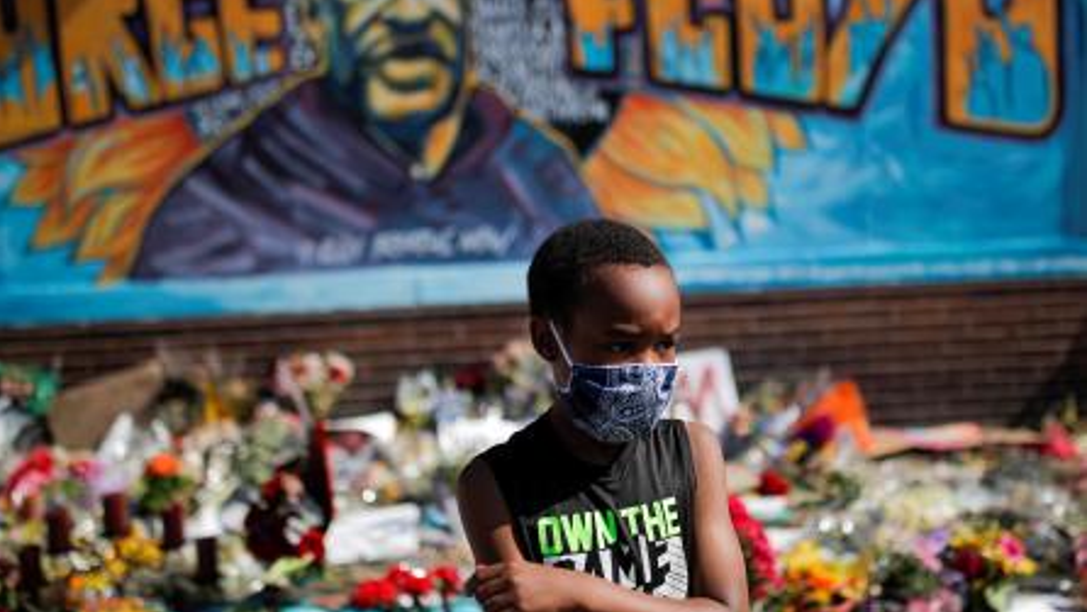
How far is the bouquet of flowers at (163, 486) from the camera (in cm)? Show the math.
Edge pixels: (162, 451), (161, 513)
True size ≈ 26.5 cm
Size in pixels = √((162 - 161)² + (513 - 451)²) = 62 px
Focal length ≈ 1350 px
Distance = focal length · true size / size in pixels = 1350 · 26.5 / 62 = 577.0 cm
